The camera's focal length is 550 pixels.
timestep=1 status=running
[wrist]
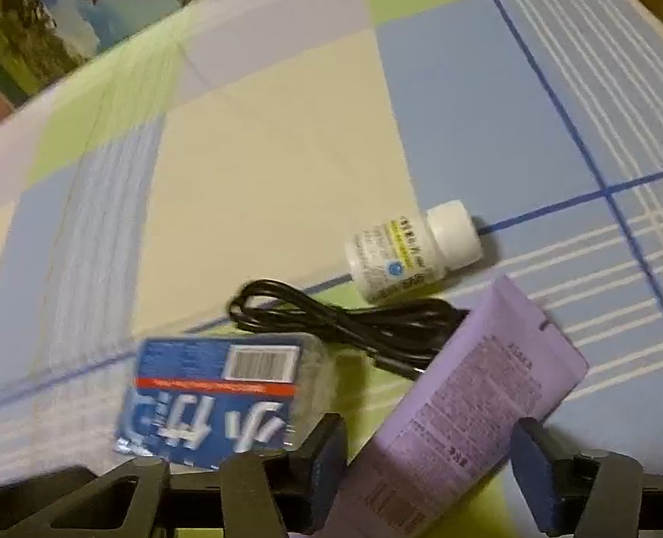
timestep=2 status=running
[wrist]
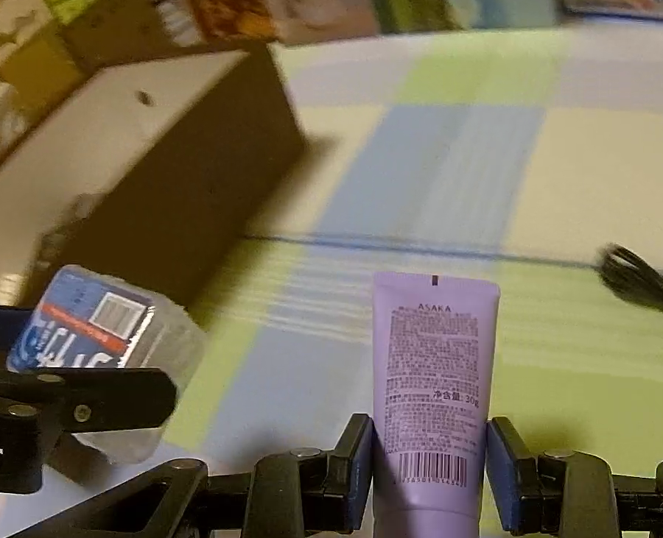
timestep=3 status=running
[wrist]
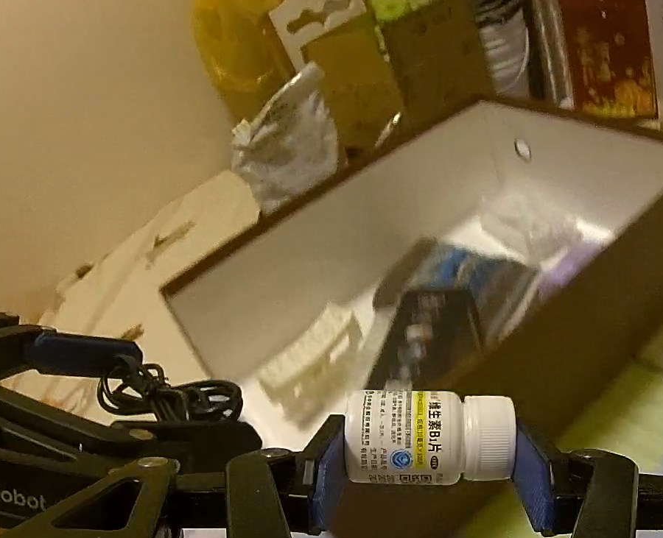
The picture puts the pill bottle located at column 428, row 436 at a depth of 12.5 cm.
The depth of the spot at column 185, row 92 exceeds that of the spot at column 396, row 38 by 45.9 cm.
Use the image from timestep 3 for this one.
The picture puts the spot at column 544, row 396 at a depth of 28.3 cm.
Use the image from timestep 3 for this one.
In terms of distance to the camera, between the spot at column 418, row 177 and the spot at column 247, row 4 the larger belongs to the spot at column 247, row 4.
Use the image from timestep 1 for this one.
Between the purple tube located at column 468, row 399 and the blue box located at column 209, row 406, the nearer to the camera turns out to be the purple tube.
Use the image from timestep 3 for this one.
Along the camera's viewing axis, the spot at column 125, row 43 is 142.8 cm out.
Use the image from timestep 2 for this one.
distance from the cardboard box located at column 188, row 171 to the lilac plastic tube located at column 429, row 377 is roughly 28.5 cm
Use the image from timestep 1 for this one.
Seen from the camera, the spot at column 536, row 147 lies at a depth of 22.7 cm.
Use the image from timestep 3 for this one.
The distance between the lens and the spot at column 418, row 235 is 51.9 cm.
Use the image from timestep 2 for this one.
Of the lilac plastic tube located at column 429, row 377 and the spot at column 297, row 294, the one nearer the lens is the lilac plastic tube located at column 429, row 377.
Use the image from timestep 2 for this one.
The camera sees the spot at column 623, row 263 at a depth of 28.8 cm.
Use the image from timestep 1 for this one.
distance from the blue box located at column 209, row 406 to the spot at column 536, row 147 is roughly 17.3 cm
